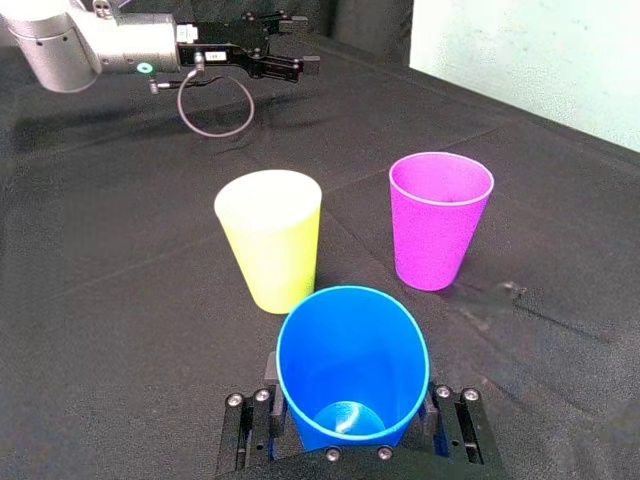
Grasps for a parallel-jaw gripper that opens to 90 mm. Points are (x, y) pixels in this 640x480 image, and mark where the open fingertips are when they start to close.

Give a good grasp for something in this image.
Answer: [[371, 203], [500, 222]]

